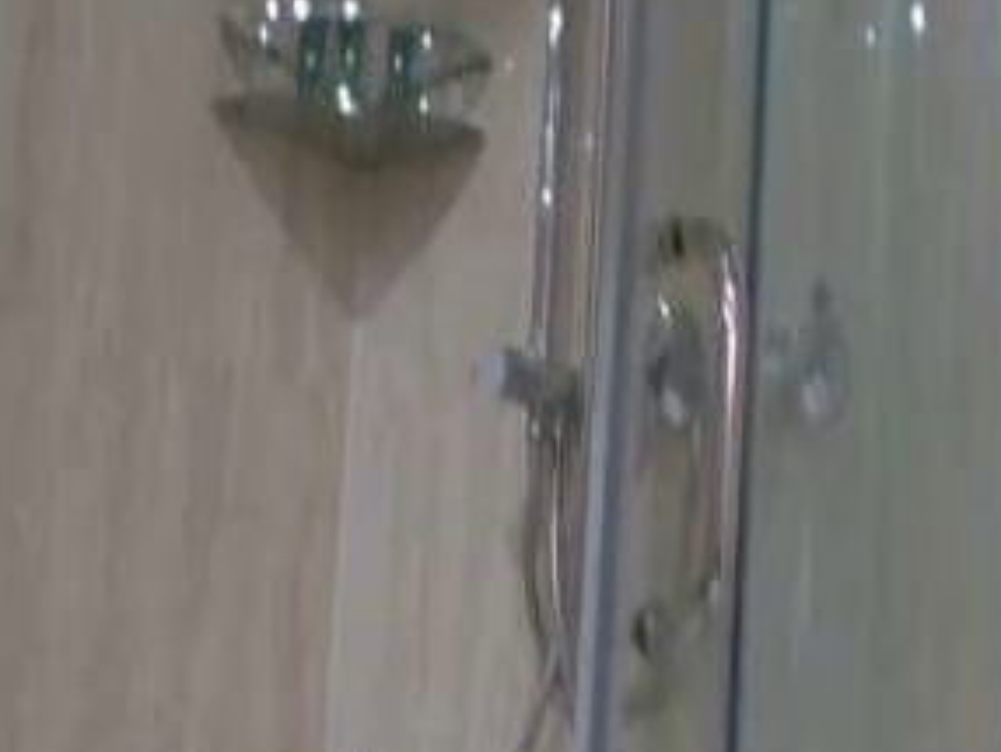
- What's the end-to-end length of the corner shelf near (355, 75)?
- That's around 11.6 inches.
- between the shower door handle near (687, 417) and the corner shelf near (355, 75) which is further from camera
- The corner shelf is the more distant one.
